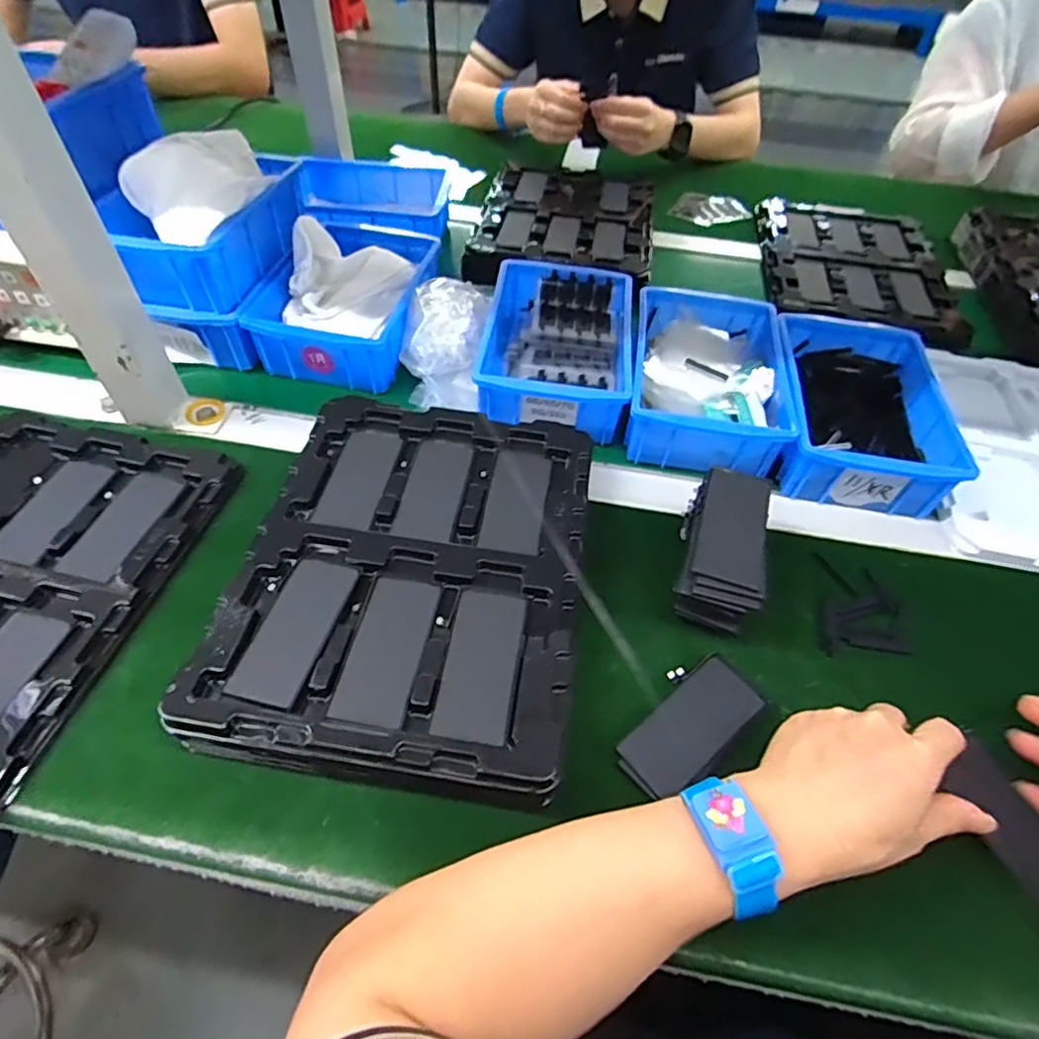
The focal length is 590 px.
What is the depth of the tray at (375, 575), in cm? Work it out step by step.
Edges: (158, 703), (564, 763)
Physical size ≈ 28.6 cm
Size in pixels = √((564 − 158)² + (763 − 703)²) = 410 px
Depth = focal length × physical size ÷ size in pixels = 590 × 28.6 ÷ 410 = 41.2 cm
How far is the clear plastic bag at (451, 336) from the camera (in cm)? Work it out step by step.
Edges: (443, 276), (427, 409)
Physical size ≈ 12.7 cm
Size in pixels = √((443 − 427)² + (409 − 276)²) = 134 px
Depth = focal length × physical size ÷ size in pixels = 590 × 12.7 ÷ 134 = 55.9 cm
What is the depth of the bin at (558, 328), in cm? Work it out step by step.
Edges: (595, 268), (595, 442)
Physical size ≈ 16.8 cm
Size in pixels = 442 − 268 = 174 px
Depth = focal length × physical size ÷ size in pixels = 590 × 16.8 ÷ 174 = 57.0 cm
